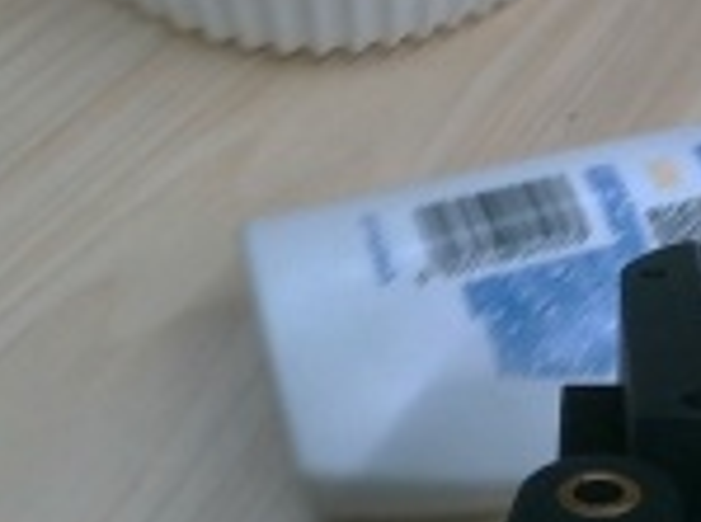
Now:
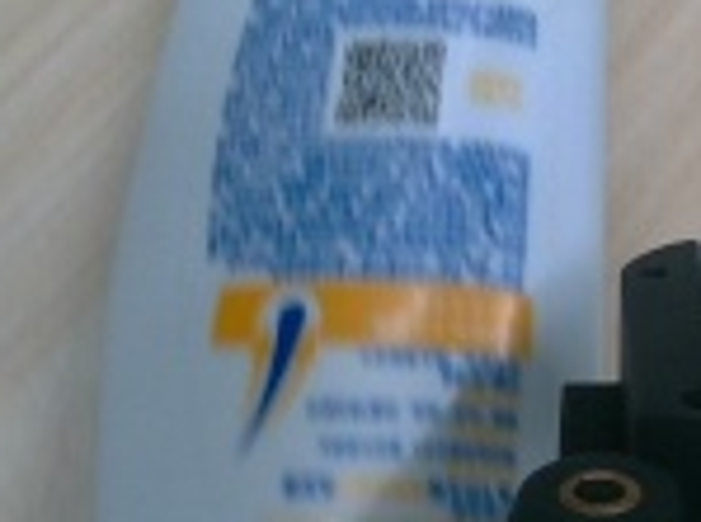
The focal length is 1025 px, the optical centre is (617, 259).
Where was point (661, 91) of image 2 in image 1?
out of view
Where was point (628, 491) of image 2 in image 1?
on the gripper
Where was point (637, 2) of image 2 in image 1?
hidden
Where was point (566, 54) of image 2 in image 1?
out of view
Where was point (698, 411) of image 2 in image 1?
on the gripper
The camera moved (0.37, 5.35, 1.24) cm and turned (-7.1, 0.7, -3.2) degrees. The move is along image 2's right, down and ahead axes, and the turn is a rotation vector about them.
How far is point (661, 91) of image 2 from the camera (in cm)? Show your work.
Same point in image 1: out of view, so can't triangulate
Depth ~ 17.4 cm
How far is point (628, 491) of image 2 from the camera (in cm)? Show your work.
Same point in image 1: it moves with the camera, so can't triangulate
Depth ~ 7.2 cm
